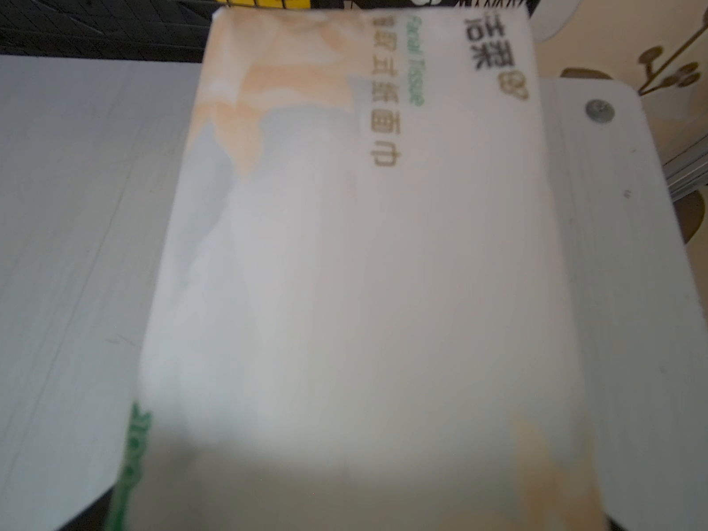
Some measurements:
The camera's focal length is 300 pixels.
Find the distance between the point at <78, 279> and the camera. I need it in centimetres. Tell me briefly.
Measured from the camera, the point at <78, 279> is 10.9 centimetres away.
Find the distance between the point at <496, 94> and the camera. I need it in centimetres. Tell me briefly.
Measured from the camera, the point at <496, 94> is 7.3 centimetres away.
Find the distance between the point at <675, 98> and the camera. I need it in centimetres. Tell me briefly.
Measured from the camera, the point at <675, 98> is 36.3 centimetres away.
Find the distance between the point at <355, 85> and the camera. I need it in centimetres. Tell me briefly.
Measured from the camera, the point at <355, 85> is 7.1 centimetres away.
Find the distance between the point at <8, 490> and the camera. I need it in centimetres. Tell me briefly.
Measured from the camera, the point at <8, 490> is 9.1 centimetres away.
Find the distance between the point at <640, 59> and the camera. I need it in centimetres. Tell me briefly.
Measured from the camera, the point at <640, 59> is 32.6 centimetres away.
